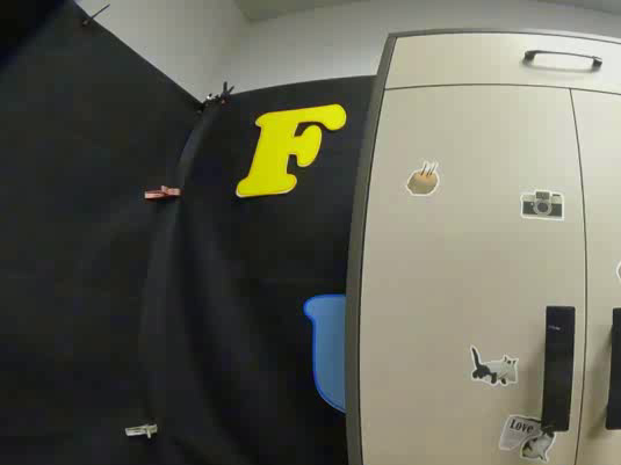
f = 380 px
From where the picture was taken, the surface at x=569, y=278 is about 31.0 cm away.
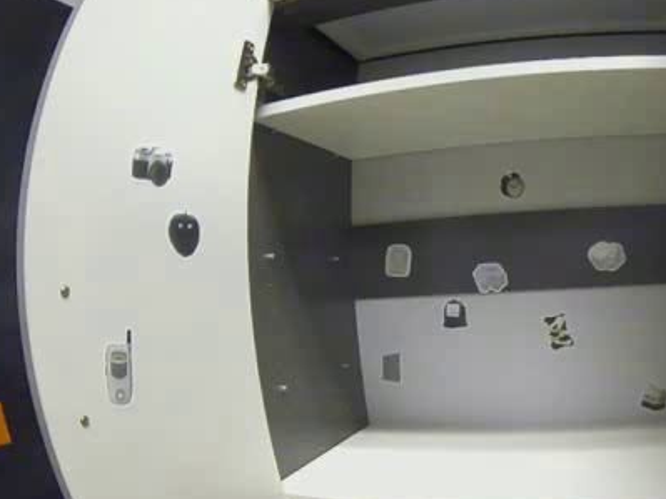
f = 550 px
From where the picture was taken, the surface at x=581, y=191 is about 65.2 cm away.
